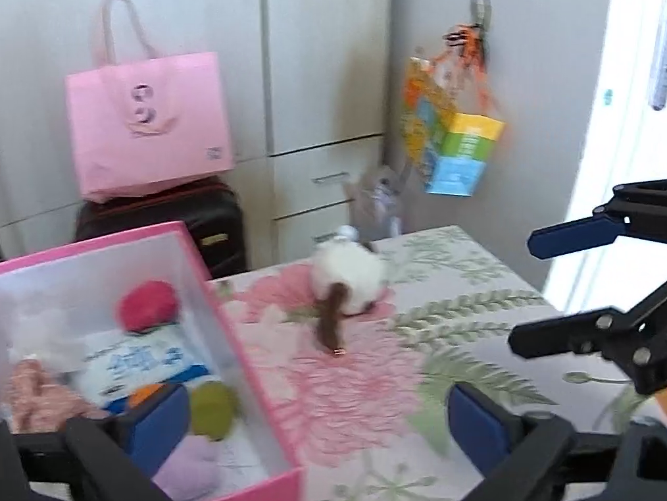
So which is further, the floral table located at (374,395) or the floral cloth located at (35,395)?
Probably the floral table.
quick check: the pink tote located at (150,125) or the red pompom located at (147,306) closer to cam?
The red pompom.
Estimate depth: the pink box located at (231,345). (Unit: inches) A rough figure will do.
13 in or so.
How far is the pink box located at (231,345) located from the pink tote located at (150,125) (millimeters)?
About 711 mm apart.
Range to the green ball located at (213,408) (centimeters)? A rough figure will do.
Maybe 36 cm.
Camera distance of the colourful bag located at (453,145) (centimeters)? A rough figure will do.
Roughly 91 cm.
